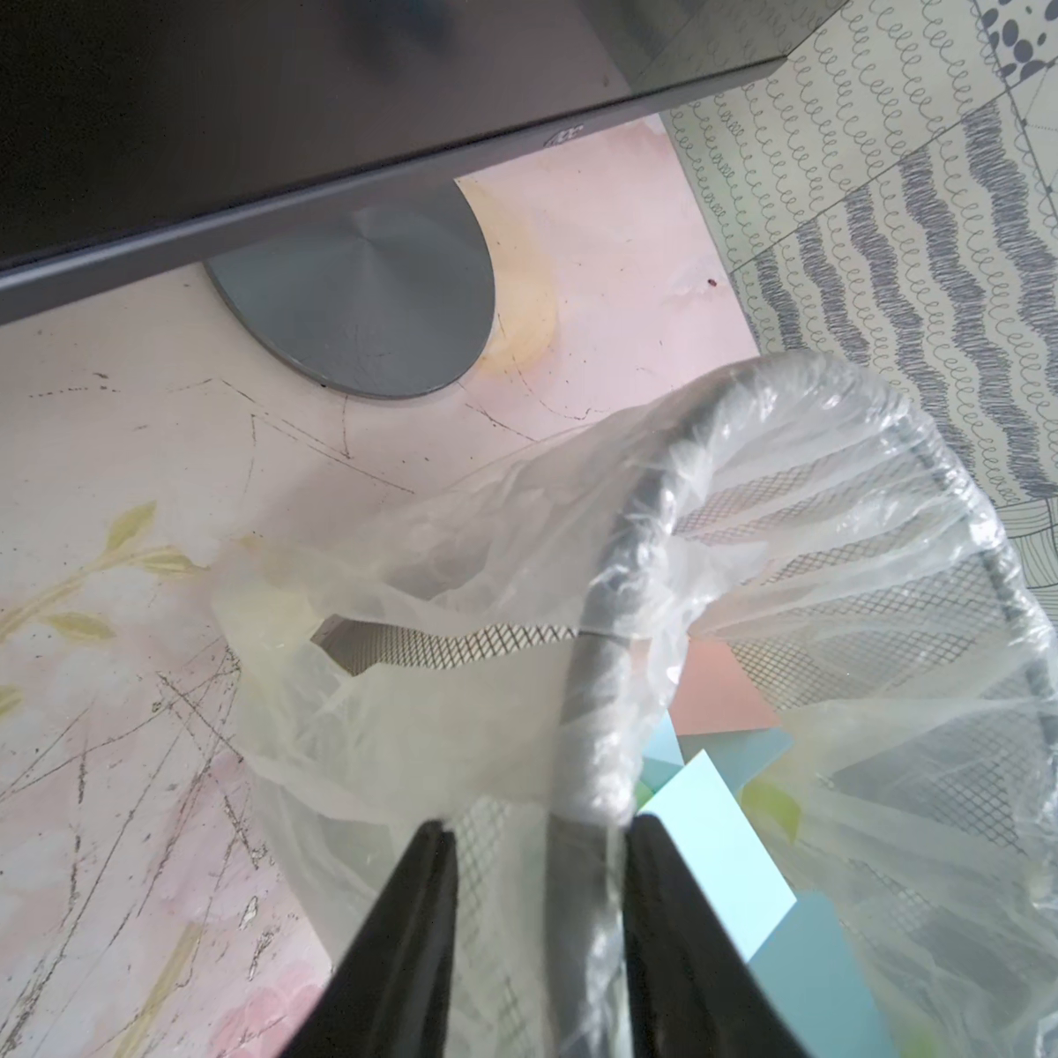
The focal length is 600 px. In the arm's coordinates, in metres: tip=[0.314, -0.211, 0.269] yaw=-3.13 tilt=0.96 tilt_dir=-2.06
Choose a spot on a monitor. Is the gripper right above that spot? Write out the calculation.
Monitor: at (160, 137)
Where the gripper would land: (540, 851)
Offset right in the image ≈ -0.072 m
Offset up in the image ≈ 0.118 m
Image right, in the arm's axes = (cos(yaw), sin(yaw)) = (cos(-3.13), sin(-3.13)) = (-1.000, -0.012)
Image up, in the arm's axes = (-sin(yaw), cos(yaw)) = (0.012, -1.000)
Move = offset right * image right + offset up * image up = -0.072 * (-1.000, -0.012) + 0.118 * (0.012, -1.000) = (0.073, -0.117) m
New position = tip + move = (0.314, -0.211) + (0.073, -0.117) = (0.387, -0.328) m
Length of the move = sqrt(0.073^2 + (-0.117)^2) = 0.138 m
Lined up (within 0.02 m)? 0.138 >= 0.02, so no
